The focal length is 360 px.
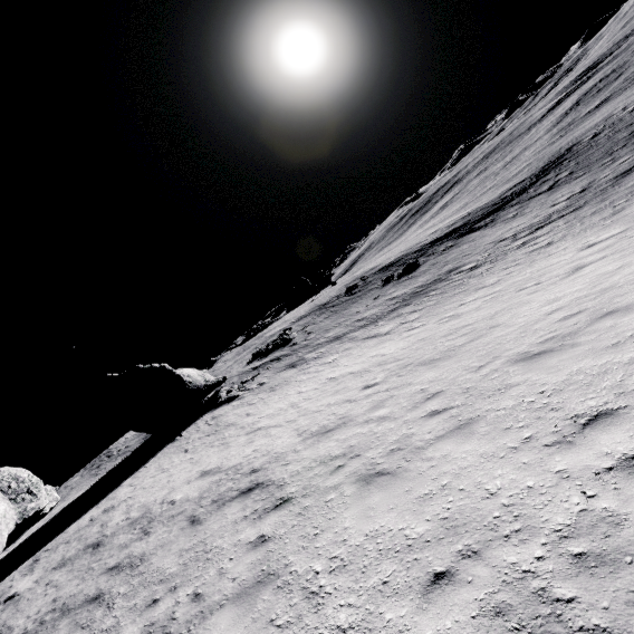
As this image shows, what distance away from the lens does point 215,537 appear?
793 cm

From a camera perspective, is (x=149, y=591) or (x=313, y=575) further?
(x=149, y=591)

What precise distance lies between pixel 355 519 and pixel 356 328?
21.4 m

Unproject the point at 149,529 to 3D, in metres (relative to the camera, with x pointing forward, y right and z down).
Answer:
(10.88, -5.04, 6.34)

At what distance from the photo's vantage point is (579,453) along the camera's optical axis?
14.0 ft

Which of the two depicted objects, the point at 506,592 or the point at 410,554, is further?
the point at 410,554

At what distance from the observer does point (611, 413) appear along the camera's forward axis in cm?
463

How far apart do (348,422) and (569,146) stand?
4330 cm

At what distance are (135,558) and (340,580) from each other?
7.50 metres

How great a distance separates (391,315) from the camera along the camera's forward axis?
25.3 meters

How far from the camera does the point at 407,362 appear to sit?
1317cm

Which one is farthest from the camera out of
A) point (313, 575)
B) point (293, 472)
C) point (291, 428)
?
point (291, 428)

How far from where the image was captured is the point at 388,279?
125ft

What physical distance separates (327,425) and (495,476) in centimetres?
677

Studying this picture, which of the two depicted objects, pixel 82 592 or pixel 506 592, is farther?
pixel 82 592

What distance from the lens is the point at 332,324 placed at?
32.9m

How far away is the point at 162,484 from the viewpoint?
591 inches

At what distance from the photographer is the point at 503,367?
7.92m

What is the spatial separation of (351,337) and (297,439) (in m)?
14.0

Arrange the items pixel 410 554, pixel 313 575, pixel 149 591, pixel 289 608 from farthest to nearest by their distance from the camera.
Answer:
pixel 149 591
pixel 313 575
pixel 289 608
pixel 410 554

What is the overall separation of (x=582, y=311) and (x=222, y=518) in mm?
9822

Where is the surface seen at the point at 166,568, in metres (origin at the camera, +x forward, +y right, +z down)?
(7.84, -3.23, 5.38)

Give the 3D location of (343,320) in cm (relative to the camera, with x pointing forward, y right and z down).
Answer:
(3207, 231, 31)
